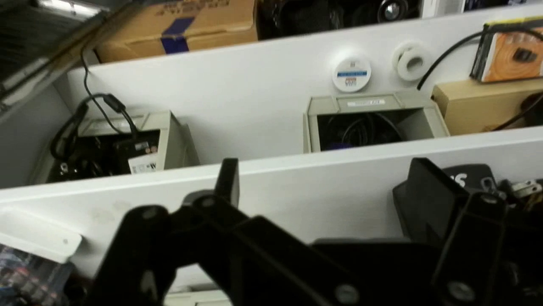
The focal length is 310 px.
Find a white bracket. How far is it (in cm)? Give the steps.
Location: (40, 233)
Edge pixels: (31, 253), (43, 219)
Span in the image = √((43 - 31)² + (253 - 219)²) = 36 px
Actual span ≈ 3.2 cm
Distance = focal length × actual span / span in the image = 310 × 3.2 / 36 = 27.6 cm
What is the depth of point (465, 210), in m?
0.104
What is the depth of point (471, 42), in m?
0.529
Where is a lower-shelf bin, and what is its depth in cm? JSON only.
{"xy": [180, 144], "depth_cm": 56.6}
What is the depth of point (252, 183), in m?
0.289
